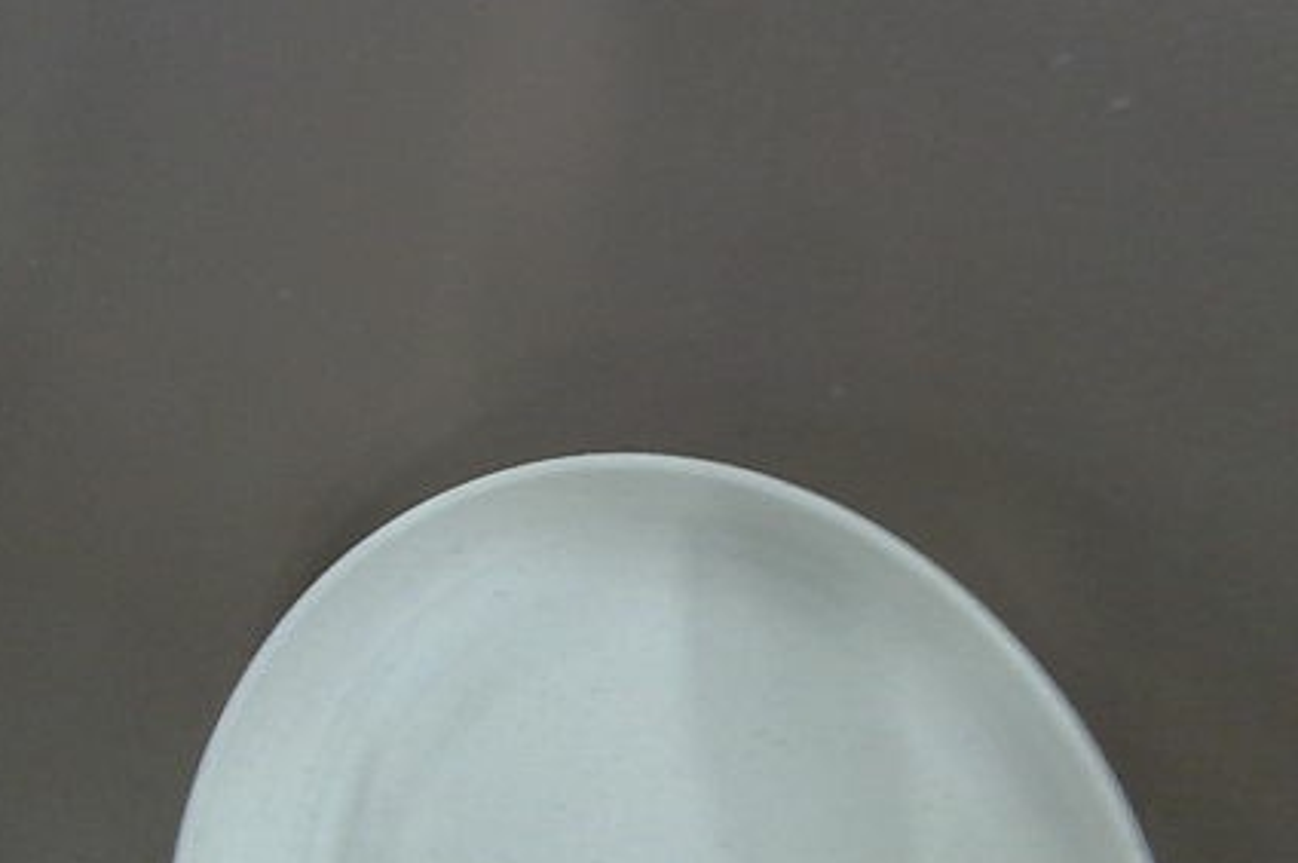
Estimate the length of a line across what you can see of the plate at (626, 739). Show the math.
Physical span ≈ 17.8 cm
Opposite edges: (203, 762), (1100, 762)
Span in the image = 1100 - 203 = 897 px
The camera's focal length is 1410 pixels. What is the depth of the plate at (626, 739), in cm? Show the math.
Distance from the camera = focal length · physical span / span in the image = 1410 · 17.8 / 897 = 28.0 cm
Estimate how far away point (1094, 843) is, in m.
0.241
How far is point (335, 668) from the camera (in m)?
0.298
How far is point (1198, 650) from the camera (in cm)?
26.0
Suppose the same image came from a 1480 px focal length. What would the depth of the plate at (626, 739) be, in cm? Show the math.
Distance from the camera = focal length · physical span / span in the image = 1480 · 17.8 / 897 = 29.4 cm
